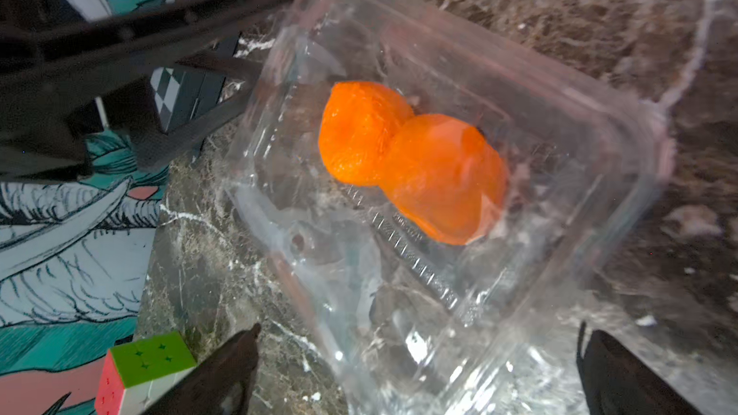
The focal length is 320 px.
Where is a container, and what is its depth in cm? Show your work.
Position in the image: (420, 313)
Edge pixels: (343, 387), (502, 38)
Size in the image = sqrt((502 - 343)^2 + (387 - 38)^2) = 384 px
Actual size: about 22.0 cm
Distance = focal length * actual size / size in the image = 320 * 22.0 / 384 = 18.3 cm
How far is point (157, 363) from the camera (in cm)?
29.7
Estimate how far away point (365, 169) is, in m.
0.156
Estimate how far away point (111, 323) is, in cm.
43.0
